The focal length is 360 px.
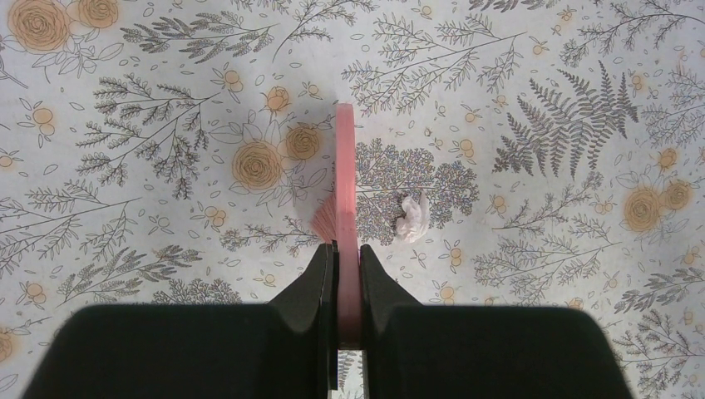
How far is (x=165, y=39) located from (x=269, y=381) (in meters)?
0.30

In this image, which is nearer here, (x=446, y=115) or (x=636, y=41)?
(x=446, y=115)

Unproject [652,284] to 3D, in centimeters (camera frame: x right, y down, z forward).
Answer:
(30.1, 8.2, 35.7)

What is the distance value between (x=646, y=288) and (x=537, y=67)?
247 mm

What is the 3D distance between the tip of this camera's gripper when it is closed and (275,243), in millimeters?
159

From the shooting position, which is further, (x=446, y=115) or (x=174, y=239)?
(x=446, y=115)

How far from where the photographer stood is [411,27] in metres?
0.30

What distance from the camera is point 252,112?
28.4 cm

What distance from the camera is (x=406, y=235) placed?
30.8 cm

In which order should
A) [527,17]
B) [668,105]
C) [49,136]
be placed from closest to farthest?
[49,136], [527,17], [668,105]

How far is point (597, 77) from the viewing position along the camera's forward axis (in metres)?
0.33

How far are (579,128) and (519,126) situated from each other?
61 millimetres

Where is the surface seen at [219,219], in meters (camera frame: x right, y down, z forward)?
(-0.108, 0.013, 0.286)

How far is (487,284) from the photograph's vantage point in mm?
328

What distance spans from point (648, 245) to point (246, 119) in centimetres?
39.9

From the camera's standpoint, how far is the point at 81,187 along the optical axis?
10.58 inches

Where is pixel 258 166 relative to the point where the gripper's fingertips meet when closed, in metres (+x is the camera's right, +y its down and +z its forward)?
(-0.074, -0.048, 0.139)

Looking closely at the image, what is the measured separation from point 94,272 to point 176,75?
6.52 inches

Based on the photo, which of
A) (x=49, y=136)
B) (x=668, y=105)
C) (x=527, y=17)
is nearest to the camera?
(x=49, y=136)

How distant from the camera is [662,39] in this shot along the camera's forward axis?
1.101 ft

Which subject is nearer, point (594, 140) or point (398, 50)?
point (398, 50)

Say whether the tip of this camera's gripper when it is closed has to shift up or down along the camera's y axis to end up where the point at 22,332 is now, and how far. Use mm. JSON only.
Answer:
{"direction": "down", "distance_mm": 79}

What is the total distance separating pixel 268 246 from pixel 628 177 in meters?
0.34

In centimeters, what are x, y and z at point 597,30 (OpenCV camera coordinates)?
(22.3, -15.9, 32.4)

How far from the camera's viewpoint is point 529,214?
1.078 feet

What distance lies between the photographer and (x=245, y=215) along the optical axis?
0.949ft

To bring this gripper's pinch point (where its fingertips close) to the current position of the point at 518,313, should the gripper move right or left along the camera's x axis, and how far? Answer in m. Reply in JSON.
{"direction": "right", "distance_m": 0.018}
